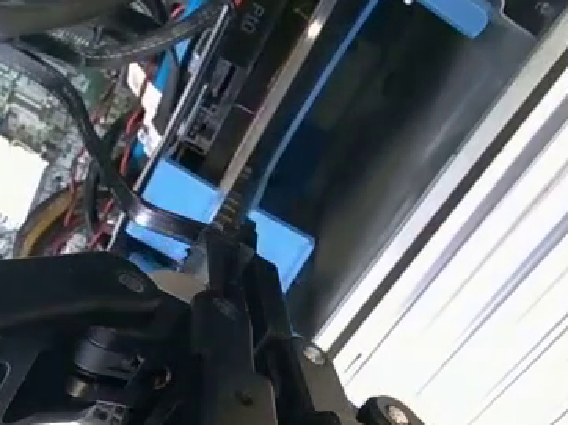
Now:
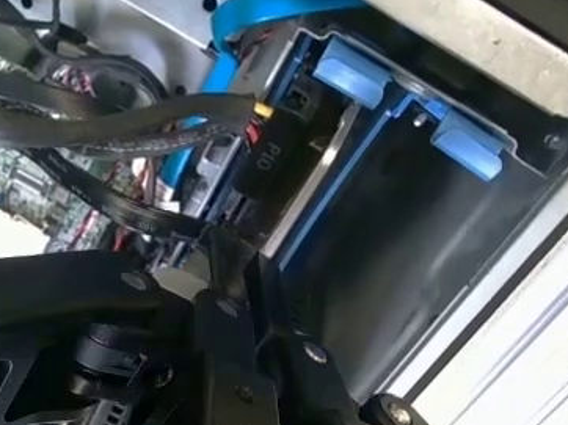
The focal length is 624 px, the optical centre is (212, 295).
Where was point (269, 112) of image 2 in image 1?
out of view
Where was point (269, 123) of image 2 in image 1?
out of view
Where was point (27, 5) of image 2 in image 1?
out of view
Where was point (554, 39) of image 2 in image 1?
out of view
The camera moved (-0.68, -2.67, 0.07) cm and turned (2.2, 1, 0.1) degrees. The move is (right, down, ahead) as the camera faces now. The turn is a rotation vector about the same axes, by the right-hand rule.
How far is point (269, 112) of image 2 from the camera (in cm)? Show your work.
Same point in image 1: out of view, so can't triangulate
Depth by eye ~ 14.7 cm
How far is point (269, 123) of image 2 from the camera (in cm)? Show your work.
Same point in image 1: out of view, so can't triangulate
Depth by eye ~ 14.7 cm
